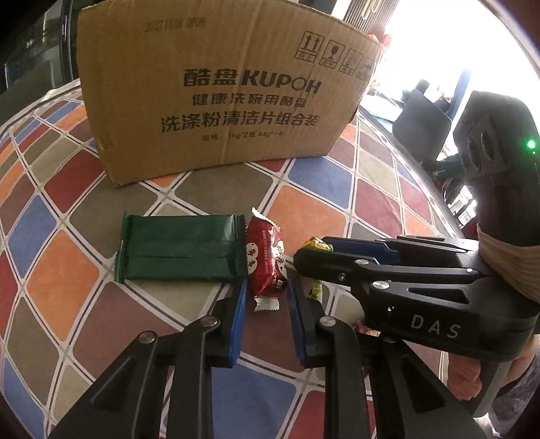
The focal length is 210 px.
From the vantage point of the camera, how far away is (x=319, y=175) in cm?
21.2

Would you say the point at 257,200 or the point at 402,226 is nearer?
the point at 257,200

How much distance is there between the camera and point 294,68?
4.40 inches

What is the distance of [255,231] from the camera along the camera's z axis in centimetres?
13.1

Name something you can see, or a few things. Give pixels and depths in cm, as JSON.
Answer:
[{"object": "dark chair", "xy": [422, 125], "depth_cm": 89.2}, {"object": "brown cardboard box", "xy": [219, 98], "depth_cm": 11.7}, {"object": "dark green wrapped bar", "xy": [181, 248], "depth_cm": 12.5}, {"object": "red snack packet", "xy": [267, 262], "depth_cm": 12.0}]

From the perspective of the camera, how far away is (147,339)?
6.1 cm

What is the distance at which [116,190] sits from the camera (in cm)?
14.3

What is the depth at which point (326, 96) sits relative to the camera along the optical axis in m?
0.145

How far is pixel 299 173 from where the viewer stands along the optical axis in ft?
0.672

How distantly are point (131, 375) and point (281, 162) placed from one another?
0.683ft

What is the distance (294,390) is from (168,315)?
93 mm

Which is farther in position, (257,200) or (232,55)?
(257,200)

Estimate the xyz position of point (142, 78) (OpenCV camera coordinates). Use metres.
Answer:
(-0.072, -0.087, 0.079)

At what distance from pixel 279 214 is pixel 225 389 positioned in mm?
135

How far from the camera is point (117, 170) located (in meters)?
0.127

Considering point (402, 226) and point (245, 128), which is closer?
point (245, 128)

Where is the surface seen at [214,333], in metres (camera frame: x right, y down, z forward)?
(-0.021, 0.041, 0.072)

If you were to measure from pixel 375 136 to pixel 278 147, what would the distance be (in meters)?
0.259
